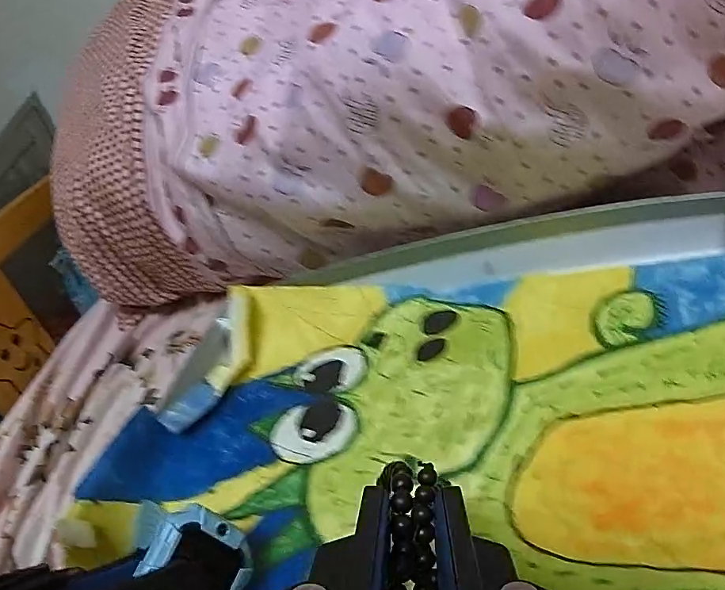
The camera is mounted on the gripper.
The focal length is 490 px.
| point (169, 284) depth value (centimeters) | 44.8 |
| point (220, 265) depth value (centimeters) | 37.0 |
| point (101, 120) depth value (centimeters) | 40.1 |
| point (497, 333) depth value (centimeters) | 24.8 |
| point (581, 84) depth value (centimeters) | 19.2 |
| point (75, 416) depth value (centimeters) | 38.4 |
